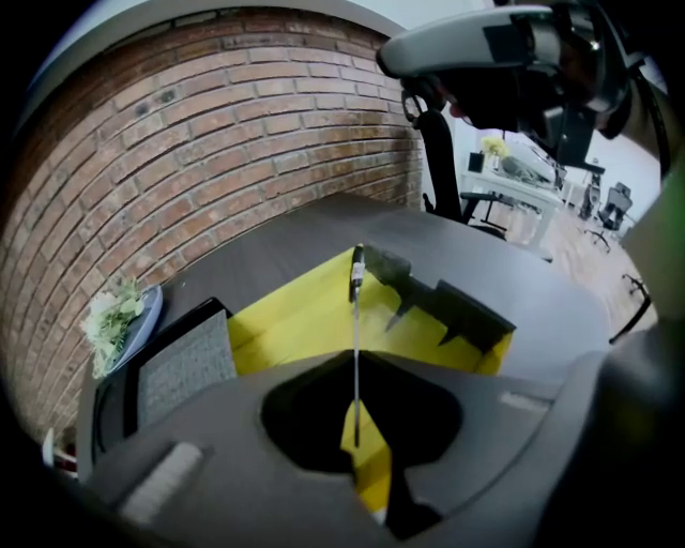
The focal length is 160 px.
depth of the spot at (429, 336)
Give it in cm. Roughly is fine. Close to 15 cm.
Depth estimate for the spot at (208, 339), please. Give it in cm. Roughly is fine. 11 cm or so.
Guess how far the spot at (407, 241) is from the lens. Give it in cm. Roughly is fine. Its depth is about 29 cm.
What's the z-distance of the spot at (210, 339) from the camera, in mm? About 110 mm from the camera.
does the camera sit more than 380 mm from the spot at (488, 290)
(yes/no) no
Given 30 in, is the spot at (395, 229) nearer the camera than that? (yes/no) yes
